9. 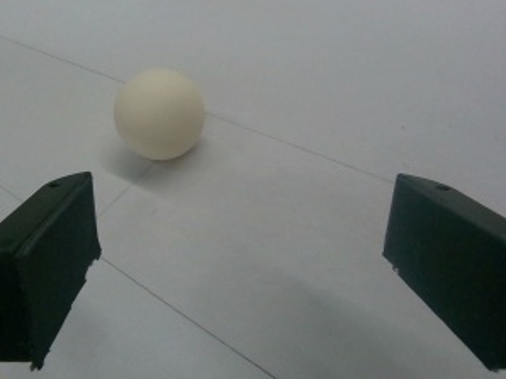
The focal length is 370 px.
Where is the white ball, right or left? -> left
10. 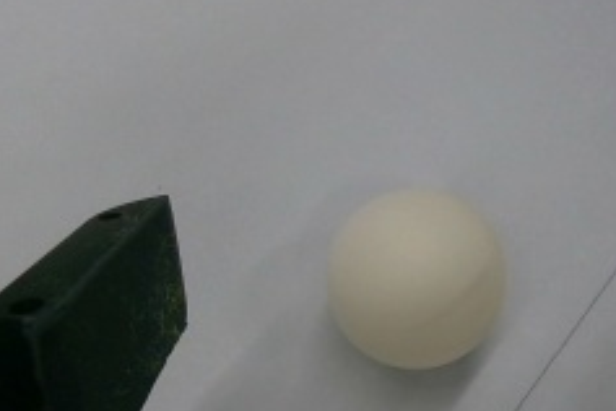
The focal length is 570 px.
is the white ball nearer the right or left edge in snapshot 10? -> right
